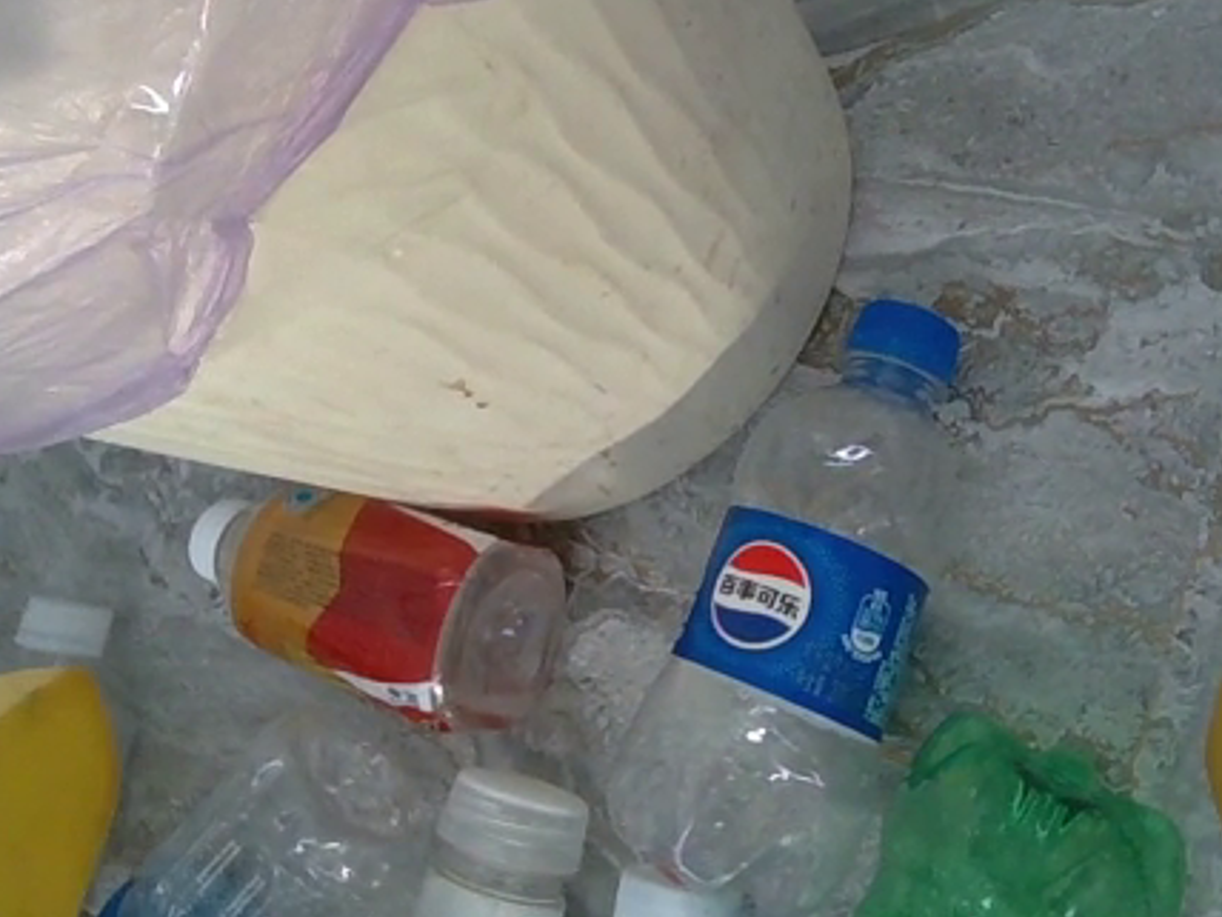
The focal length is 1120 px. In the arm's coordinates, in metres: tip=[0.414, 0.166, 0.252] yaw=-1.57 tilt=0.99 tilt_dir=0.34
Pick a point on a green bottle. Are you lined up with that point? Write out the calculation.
Green bottle: at (1006, 855)
Spot straight below the gripper: (1052, 789)
Gap right in the picture ≈ -0.011 m
Gap up in the picture ≈ -0.012 m
Picture right, in the arm's axes = (cos(yaw), sin(yaw)) = (cos(-1.57), sin(-1.57)) = (0.001, -1.000)
Picture up, in the arm's axes = (-sin(yaw), cos(yaw)) = (1.000, 0.001)
Move = gap right * picture right + gap up * picture up = -0.011 * (0.001, -1.000) + (-0.012) * (1.000, 0.001) = (-0.012, 0.011) m
Goal = tip + move = (0.414, 0.166) + (-0.012, 0.011) = (0.402, 0.177) m
Distance to move = sqrt((-0.012)^2 + 0.011^2) = 0.016 m
Lined up (within 0.02 m)? 0.016 < 0.02, so yes
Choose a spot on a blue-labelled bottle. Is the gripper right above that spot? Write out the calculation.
Blue-labelled bottle: at (800, 609)
Spot straight below the gripper: (1052, 789)
Gap right in the picture ≈ -0.050 m
Gap up in the picture ≈ 0.042 m
Picture right, in the arm's axes = (cos(yaw), sin(yaw)) = (cos(-1.57), sin(-1.57)) = (0.001, -1.000)
Picture up, in the arm's axes = (-sin(yaw), cos(yaw)) = (1.000, 0.001)
Move = gap right * picture right + gap up * picture up = -0.050 * (0.001, -1.000) + 0.042 * (1.000, 0.001) = (0.042, 0.050) m
Goal = tip + move = (0.414, 0.166) + (0.042, 0.050) = (0.456, 0.216) m
Distance to move = sqrt(0.042^2 + 0.050^2) = 0.065 m
Lined up (within 0.02 m)? 0.065 >= 0.02, so no
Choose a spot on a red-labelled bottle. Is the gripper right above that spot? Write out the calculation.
Red-labelled bottle: at (375, 595)
Spot straight below the gripper: (1052, 789)
Gap right in the picture ≈ -0.177 m
Gap up in the picture ≈ 0.058 m
Picture right, in the arm's axes = (cos(yaw), sin(yaw)) = (cos(-1.57), sin(-1.57)) = (0.001, -1.000)
Picture up, in the arm's axes = (-sin(yaw), cos(yaw)) = (1.000, 0.001)
Move = gap right * picture right + gap up * picture up = -0.177 * (0.001, -1.000) + 0.058 * (1.000, 0.001) = (0.058, 0.177) m
Goal = tip + move = (0.414, 0.166) + (0.058, 0.177) = (0.472, 0.343) m
Distance to move = sqrt(0.058^2 + 0.177^2) = 0.186 m
Lined up (within 0.02 m)? 0.186 >= 0.02, so no
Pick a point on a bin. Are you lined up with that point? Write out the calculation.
Bin: at (506, 295)
Spot straight below the gripper: (1052, 789)
Gap right in the picture ≈ -0.074 m
Gap up in the picture ≈ 0.092 m
Picture right, in the arm's axes = (cos(yaw), sin(yaw)) = (cos(-1.57), sin(-1.57)) = (0.001, -1.000)
Picture up, in the arm's axes = (-sin(yaw), cos(yaw)) = (1.000, 0.001)
Move = gap right * picture right + gap up * picture up = -0.074 * (0.001, -1.000) + 0.092 * (1.000, 0.001) = (0.092, 0.074) m
Goal = tip + move = (0.414, 0.166) + (0.092, 0.074) = (0.506, 0.240) m
Distance to move = sqrt(0.092^2 + 0.074^2) = 0.118 m
Lined up (within 0.02 m)? 0.118 >= 0.02, so no
